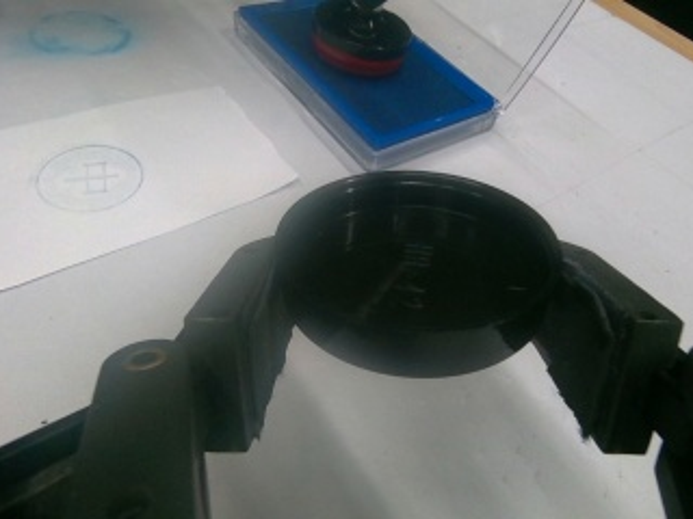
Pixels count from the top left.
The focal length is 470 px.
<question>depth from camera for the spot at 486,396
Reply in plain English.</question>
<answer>Estimated at 16.0 cm.</answer>
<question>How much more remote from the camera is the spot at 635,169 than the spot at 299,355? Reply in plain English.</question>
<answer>Depth difference is 9.3 cm.</answer>
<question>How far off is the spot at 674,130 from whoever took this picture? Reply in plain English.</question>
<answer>Looks like 28.6 cm.</answer>
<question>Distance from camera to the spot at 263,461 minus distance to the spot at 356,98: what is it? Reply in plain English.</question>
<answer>Depth difference is -9.2 cm.</answer>
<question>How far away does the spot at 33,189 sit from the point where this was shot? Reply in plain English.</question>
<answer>19.0 cm or so.</answer>
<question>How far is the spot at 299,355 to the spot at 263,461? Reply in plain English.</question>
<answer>Best guess: 3.6 cm.</answer>
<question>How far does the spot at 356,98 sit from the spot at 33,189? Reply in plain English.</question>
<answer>Around 14.4 cm, point to point.</answer>
